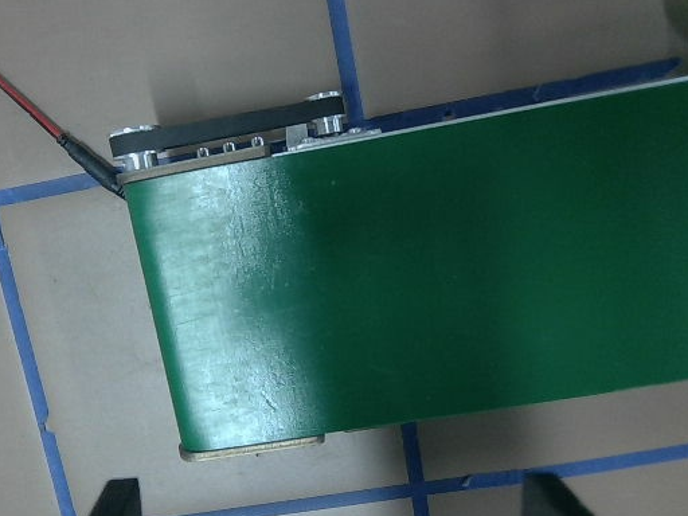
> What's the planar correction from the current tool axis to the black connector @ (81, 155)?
13.5 cm left / 9.9 cm up
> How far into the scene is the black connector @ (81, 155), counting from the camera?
38.3 cm
